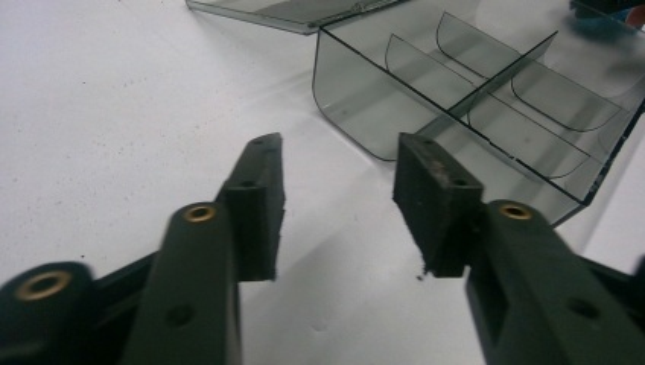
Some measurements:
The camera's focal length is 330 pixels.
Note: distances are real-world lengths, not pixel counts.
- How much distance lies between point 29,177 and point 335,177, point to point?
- The segment joining point 29,177 and point 335,177 has a length of 124 millimetres.
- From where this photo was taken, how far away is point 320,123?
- Point 320,123 has a depth from the camera of 174 millimetres.
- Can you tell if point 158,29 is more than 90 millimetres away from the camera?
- Yes.
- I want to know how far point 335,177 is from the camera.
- From the lens, point 335,177 is about 154 millimetres away.
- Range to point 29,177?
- As far as I can tell, point 29,177 is 129 millimetres from the camera.
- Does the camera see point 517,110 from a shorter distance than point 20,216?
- No.
